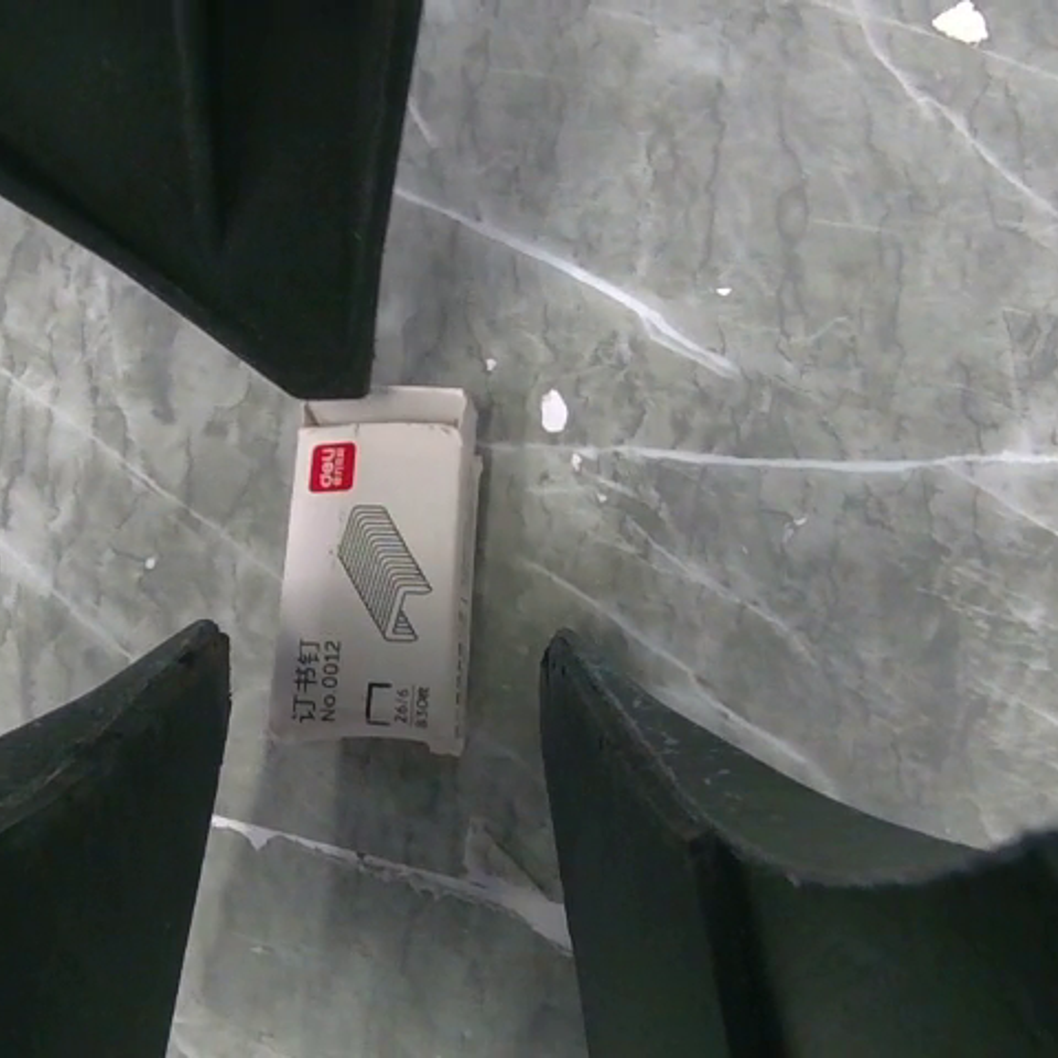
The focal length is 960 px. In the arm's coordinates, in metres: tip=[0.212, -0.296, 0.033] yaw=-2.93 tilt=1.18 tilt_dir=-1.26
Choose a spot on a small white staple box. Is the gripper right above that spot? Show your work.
Small white staple box: at (378, 569)
Spot straight below the gripper: (386, 649)
Offset right in the image ≈ -0.001 m
Offset up in the image ≈ 0.013 m
Image right, in the arm's axes = (cos(yaw), sin(yaw)) = (cos(-2.93), sin(-2.93)) = (-0.978, -0.210)
Image up, in the arm's axes = (-sin(yaw), cos(yaw)) = (0.210, -0.978)
Move = offset right × image right + offset up × image up = -0.001 × (-0.978, -0.210) + 0.013 × (0.210, -0.978) = (0.004, -0.013) m
Goal = tip + move = (0.212, -0.296) + (0.004, -0.013) = (0.216, -0.309) m
Distance to move = √(0.004² + (-0.013)²) = 0.014 m
Lined up (within 0.02 m)? 0.014 < 0.02, so yes
